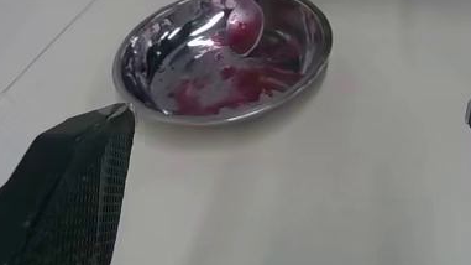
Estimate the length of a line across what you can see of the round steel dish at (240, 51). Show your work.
Actual size ~ 13.7 cm
Edges: (115, 83), (330, 29)
Apparent size = sqrt((330 - 115)**2 + (83 - 29)**2) = 222 px
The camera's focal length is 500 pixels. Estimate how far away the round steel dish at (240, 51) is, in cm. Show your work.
Depth = focal length * actual size / apparent size = 500 * 13.7 / 222 = 30.9 cm
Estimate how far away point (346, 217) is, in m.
0.24
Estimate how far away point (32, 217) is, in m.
0.06
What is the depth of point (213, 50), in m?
0.34
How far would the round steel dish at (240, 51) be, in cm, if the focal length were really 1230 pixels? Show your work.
Depth = focal length * actual size / apparent size = 1230 * 13.7 / 222 = 75.9 cm
